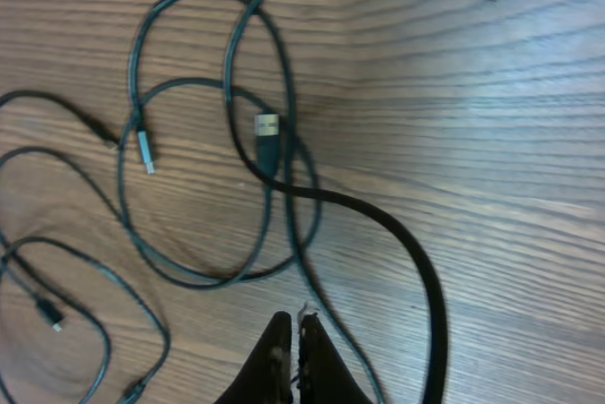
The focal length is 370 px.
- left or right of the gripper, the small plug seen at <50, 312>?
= left
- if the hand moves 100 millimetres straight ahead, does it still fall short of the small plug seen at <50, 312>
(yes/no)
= yes
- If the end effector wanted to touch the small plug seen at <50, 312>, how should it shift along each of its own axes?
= left by 222 millimetres; down by 162 millimetres; forward by 178 millimetres
